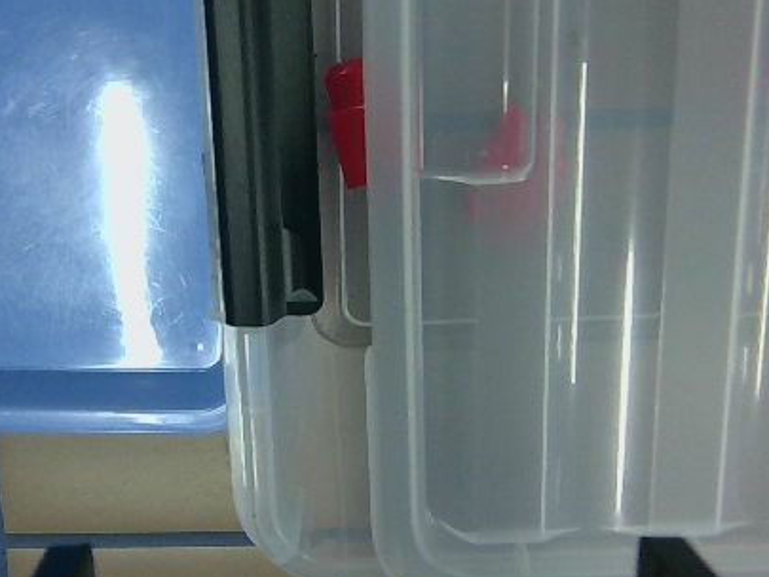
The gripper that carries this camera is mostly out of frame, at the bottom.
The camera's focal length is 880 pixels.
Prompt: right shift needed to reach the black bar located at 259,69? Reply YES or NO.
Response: NO

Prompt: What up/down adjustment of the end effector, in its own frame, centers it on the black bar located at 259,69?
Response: up: 9.7 cm

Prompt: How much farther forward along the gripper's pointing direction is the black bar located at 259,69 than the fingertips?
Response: 11.9 cm

